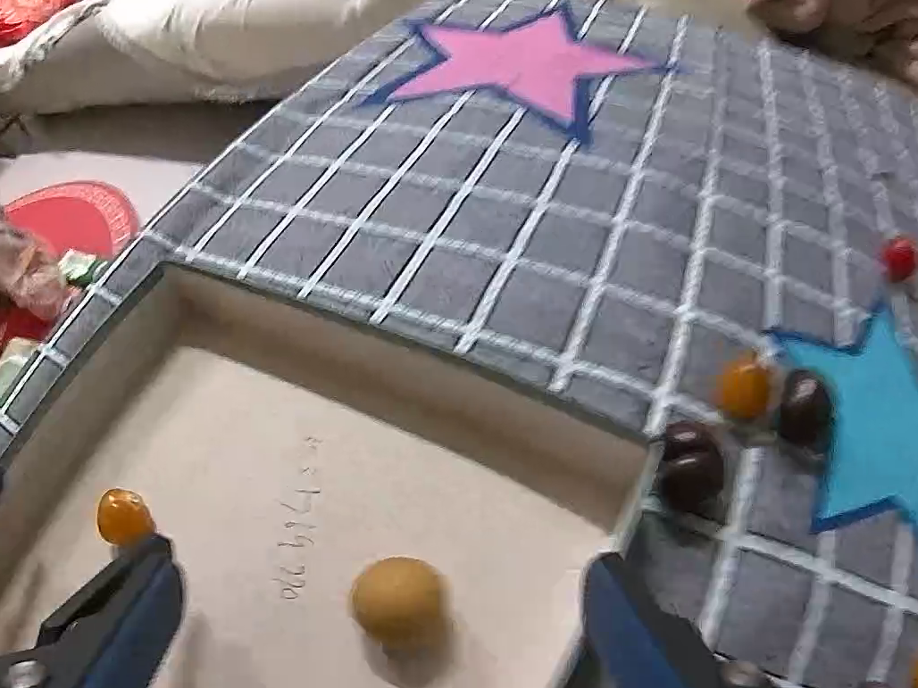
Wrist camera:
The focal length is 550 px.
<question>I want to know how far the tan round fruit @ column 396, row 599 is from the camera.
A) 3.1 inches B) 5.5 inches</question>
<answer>B)</answer>
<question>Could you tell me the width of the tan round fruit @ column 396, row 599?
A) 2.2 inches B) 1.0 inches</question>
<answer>B)</answer>
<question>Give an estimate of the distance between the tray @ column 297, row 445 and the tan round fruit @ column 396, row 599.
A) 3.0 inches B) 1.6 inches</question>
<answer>A)</answer>
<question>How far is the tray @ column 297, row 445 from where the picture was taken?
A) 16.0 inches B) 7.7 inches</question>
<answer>B)</answer>
